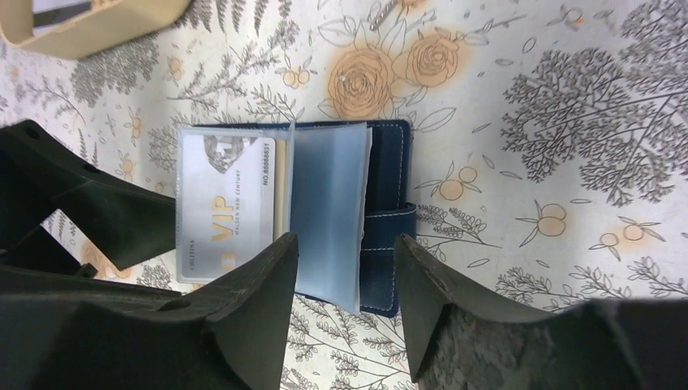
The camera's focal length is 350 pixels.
Lining my fingers up with the blue-tinted sleeve located at (x=328, y=207) takes a sideways move of 0.9 cm left.
Only counting the approach direction, the blue-tinted sleeve located at (x=328, y=207) is forward of the fingertip plane by 3.5 cm.
